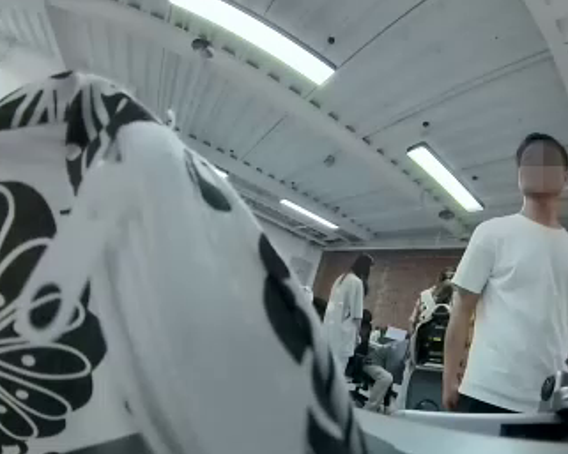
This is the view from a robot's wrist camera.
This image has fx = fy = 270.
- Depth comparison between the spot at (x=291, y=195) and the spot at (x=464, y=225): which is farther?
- the spot at (x=291, y=195)
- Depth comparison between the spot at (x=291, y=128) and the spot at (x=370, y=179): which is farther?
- the spot at (x=370, y=179)
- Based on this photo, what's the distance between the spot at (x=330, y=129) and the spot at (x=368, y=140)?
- 0.50 meters
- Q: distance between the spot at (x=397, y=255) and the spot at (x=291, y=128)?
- 3.05 meters
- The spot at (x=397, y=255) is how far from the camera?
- 4.71 meters
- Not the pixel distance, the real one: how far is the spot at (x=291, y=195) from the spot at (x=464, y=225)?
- 2.98 meters
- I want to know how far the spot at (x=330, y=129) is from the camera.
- 2.72 meters
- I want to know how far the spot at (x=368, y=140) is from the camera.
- 2.90 meters
